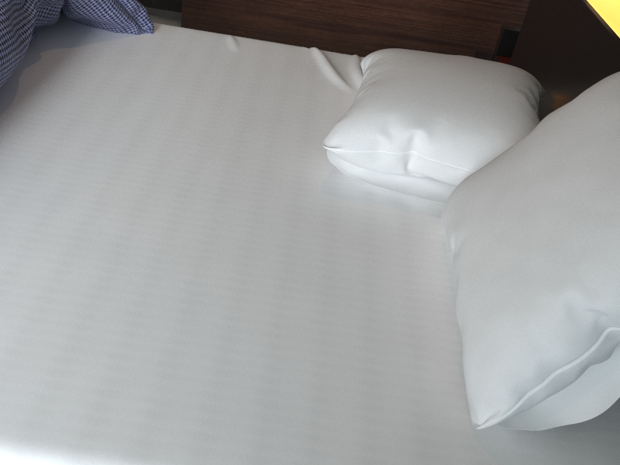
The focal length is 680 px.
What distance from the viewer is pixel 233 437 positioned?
0.90m

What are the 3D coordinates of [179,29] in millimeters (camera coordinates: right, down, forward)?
(-380, -589, 1948)

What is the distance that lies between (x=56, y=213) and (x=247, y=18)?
2056 millimetres

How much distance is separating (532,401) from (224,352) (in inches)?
16.9

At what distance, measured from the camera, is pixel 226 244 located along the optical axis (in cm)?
120

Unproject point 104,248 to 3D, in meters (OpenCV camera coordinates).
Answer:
(-0.35, 0.03, 1.15)

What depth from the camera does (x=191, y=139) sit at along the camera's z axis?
1.47 metres

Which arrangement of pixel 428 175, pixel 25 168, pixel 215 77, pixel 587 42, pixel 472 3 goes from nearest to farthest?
pixel 25 168
pixel 428 175
pixel 587 42
pixel 215 77
pixel 472 3

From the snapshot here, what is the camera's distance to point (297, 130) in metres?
1.57

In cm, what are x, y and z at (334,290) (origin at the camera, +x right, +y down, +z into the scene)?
(4, 10, 115)

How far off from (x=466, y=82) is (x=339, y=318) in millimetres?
654

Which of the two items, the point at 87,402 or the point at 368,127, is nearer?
the point at 87,402

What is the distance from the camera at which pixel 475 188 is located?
3.81ft

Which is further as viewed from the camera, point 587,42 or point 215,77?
point 215,77

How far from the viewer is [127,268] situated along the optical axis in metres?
1.12

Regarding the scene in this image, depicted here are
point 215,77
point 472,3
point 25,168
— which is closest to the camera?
point 25,168

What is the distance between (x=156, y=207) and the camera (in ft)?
4.13

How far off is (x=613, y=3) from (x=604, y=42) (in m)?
0.24

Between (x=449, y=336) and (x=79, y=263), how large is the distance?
0.61m

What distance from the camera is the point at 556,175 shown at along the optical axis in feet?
3.29

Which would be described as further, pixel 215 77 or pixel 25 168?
pixel 215 77

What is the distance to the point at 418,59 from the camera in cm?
157

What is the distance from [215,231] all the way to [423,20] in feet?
6.88
